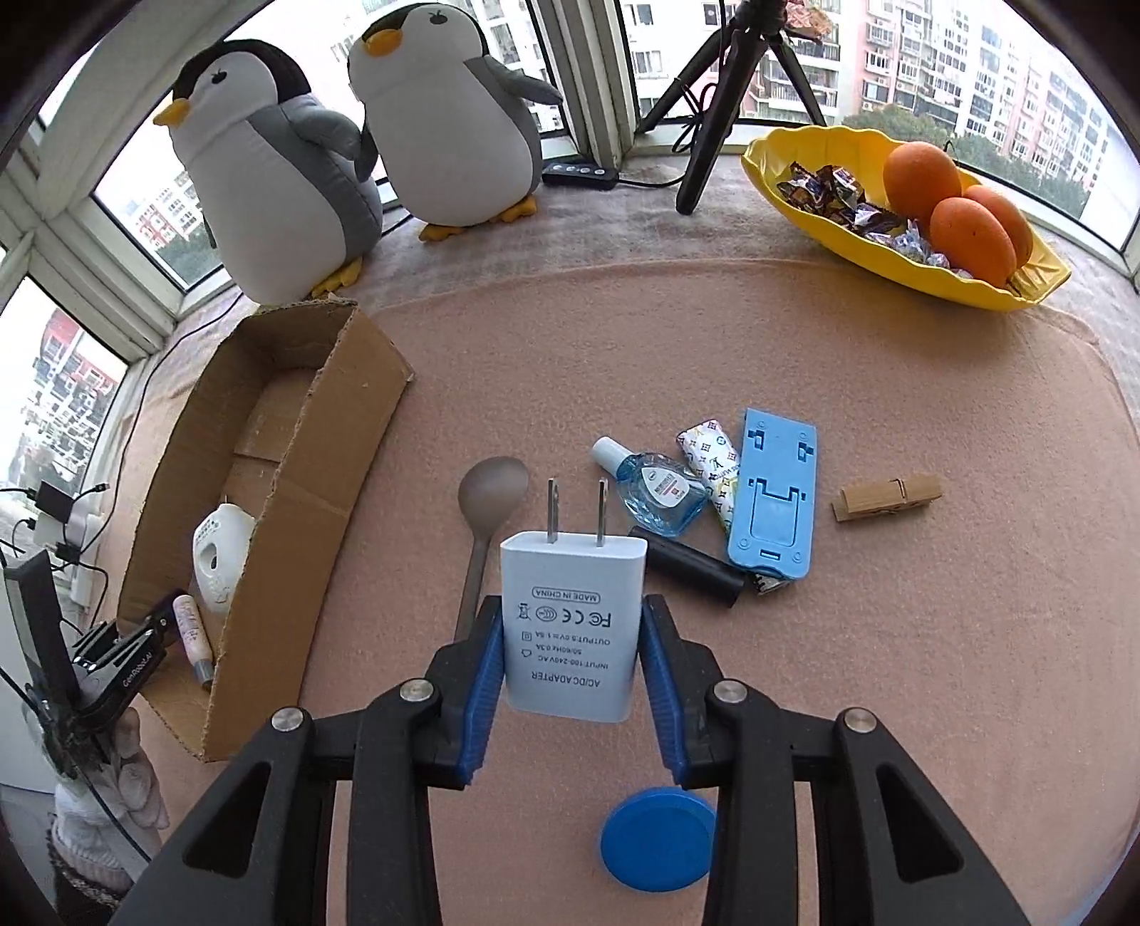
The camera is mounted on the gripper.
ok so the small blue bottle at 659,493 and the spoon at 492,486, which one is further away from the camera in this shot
The spoon.
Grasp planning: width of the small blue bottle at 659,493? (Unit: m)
About 0.027 m.
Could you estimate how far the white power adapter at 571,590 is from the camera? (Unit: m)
About 0.101 m.
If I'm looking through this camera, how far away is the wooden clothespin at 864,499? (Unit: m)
About 0.165 m.
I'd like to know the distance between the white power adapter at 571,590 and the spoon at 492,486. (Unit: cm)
About 12.4 cm.
